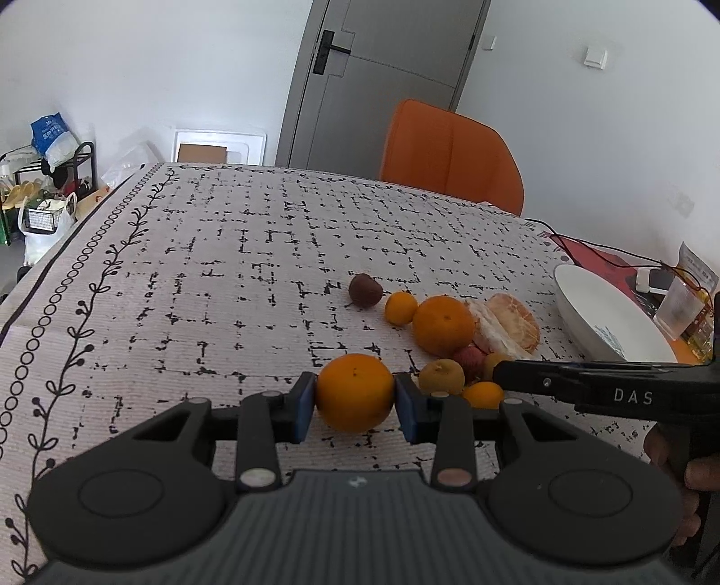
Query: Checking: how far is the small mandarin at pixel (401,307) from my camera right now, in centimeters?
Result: 23.3 centimeters
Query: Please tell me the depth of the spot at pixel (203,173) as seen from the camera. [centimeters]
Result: 39.1 centimeters
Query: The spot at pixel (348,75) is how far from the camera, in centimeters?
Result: 135.3 centimeters
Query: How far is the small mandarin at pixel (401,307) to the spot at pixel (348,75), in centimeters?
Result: 156.3 centimeters
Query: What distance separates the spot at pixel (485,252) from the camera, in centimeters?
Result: 39.7 centimeters
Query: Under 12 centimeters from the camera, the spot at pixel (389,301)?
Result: no
